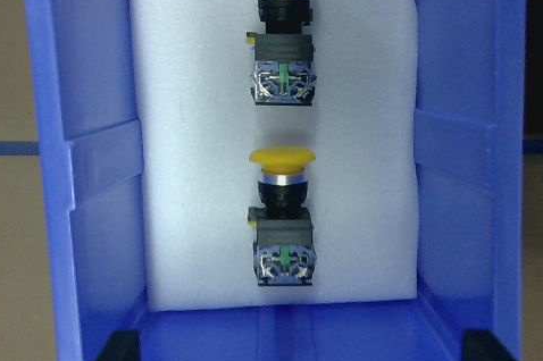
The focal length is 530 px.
Along the gripper's pointing direction, the yellow mushroom-cap button @ [280, 160] lies ahead of the fingertips by 4.7 in.
The horizontal and vertical correction to target the blue bin @ [378, 359] is 1.8 in right and 2.4 in down.
The up/down offset of the yellow mushroom-cap button @ [280, 160] from the tool axis, in the gripper's own frame, is 1.5 in up.
The TCP must translate sideways to align with the yellow mushroom-cap button @ [280, 160], by 0.2 in left.
Projected onto the approach axis, the distance from the fingertips to the blue bin @ [378, 359] comes to 4.0 in.
